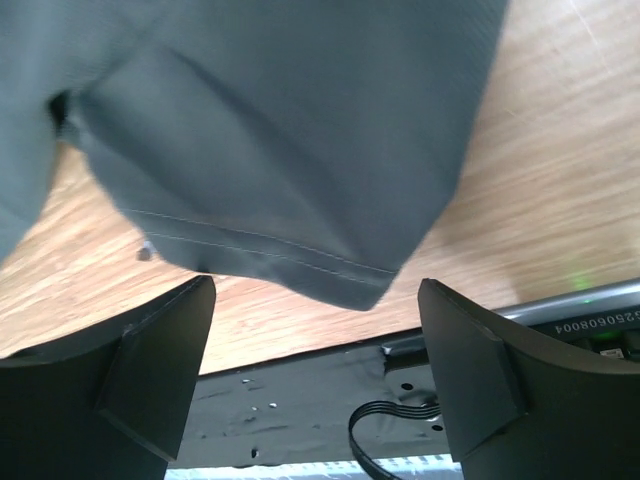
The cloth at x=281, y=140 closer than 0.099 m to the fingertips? yes
